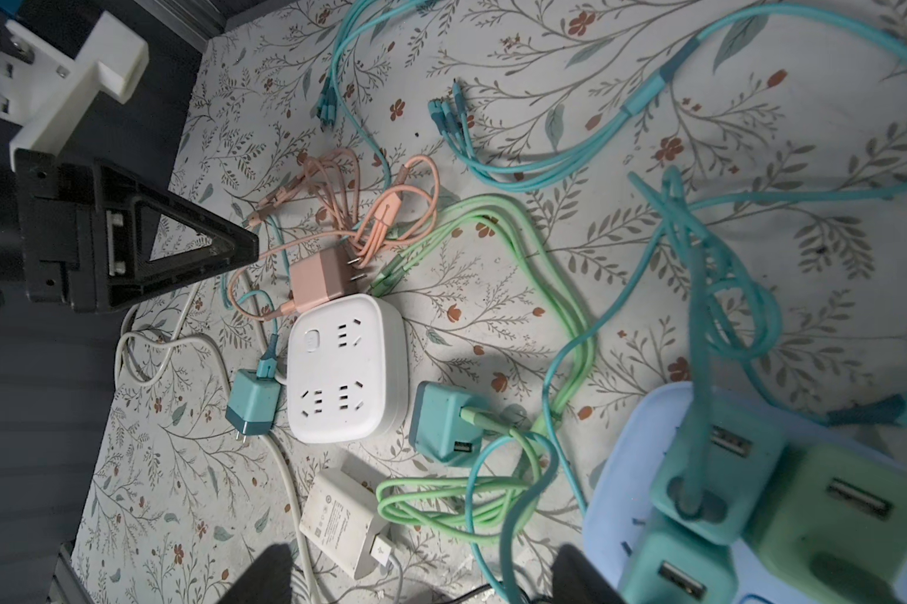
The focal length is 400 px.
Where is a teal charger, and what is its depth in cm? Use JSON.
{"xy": [678, 586], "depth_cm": 12.5}
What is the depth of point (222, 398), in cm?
40.6
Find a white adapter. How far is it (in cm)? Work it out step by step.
Location: (349, 383)
Opposite edges: (343, 297), (349, 440)
Apparent size = √((349 − 343)² + (440 − 297)²) = 143 px
Actual size ≈ 9.6 cm
Depth = focal length × actual size / apparent size = 400 × 9.6 / 143 = 26.9 cm
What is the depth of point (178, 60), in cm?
57.9
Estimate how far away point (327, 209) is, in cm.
36.3
